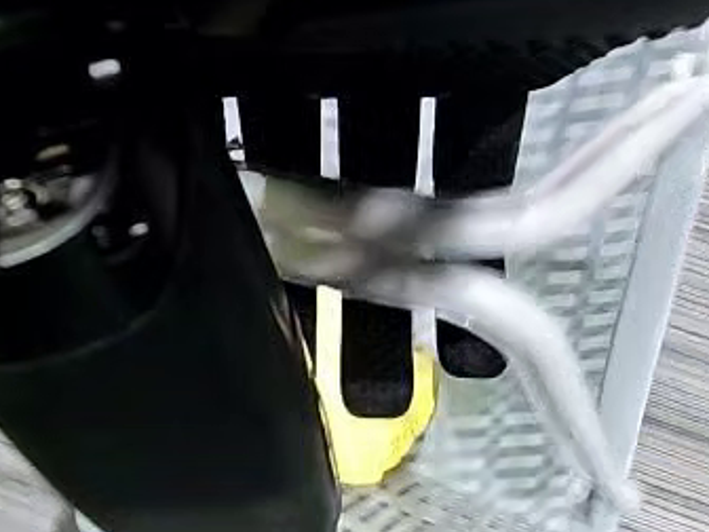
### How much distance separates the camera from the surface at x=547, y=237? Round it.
11 cm

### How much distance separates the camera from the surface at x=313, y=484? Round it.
8 cm

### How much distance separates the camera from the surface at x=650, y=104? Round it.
16 cm

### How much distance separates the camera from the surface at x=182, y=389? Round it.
6 cm

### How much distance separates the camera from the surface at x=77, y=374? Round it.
5 cm

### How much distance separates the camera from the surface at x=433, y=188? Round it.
11 cm

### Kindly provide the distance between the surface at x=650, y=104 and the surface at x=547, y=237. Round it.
7 cm

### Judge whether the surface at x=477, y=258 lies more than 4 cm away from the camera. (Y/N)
Y

